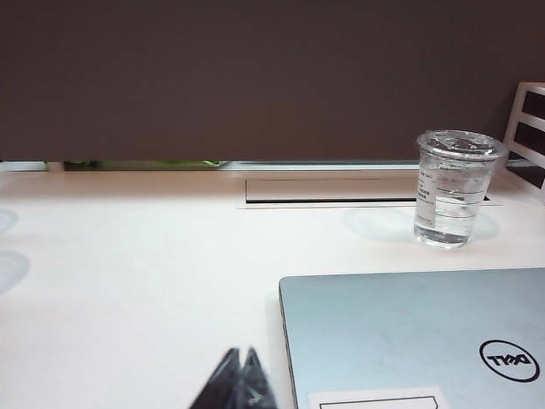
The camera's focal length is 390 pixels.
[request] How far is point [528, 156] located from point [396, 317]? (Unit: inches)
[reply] It comes to 18.0in.
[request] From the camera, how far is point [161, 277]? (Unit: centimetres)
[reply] 40.7cm.
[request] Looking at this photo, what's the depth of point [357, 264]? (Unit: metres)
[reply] 0.435m, roughly.
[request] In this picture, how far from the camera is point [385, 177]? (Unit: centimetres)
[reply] 67.9cm or so.
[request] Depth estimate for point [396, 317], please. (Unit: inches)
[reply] It's 12.9in away.
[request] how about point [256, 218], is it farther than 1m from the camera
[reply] no
